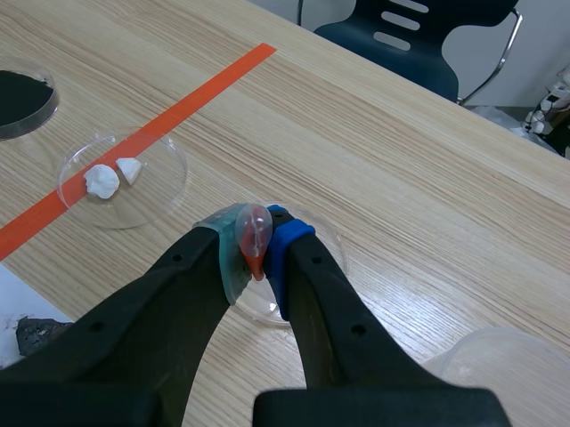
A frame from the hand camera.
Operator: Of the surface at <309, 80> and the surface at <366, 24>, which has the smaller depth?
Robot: the surface at <309, 80>
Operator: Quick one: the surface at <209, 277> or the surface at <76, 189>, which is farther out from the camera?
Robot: the surface at <76, 189>
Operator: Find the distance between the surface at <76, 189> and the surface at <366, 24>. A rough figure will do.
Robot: 941 millimeters
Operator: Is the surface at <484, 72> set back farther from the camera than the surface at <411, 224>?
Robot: yes
